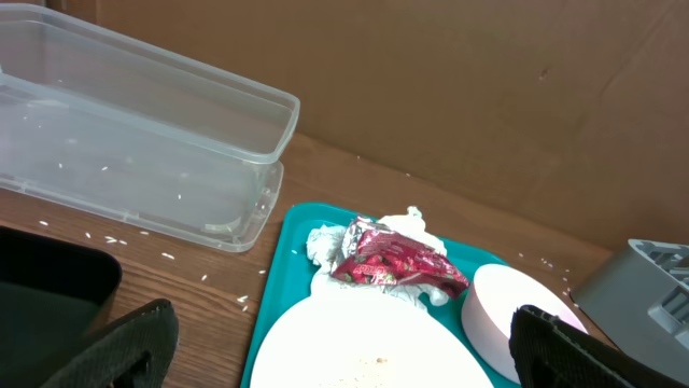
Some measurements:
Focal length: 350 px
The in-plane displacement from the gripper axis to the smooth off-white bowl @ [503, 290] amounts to 6.0 inches right and 6.2 inches down.
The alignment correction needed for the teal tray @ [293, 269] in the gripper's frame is 2.0 inches left and 5.4 inches down.
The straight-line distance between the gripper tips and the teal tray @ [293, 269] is 9.6 inches.
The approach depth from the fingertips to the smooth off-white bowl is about 7.5 inches.
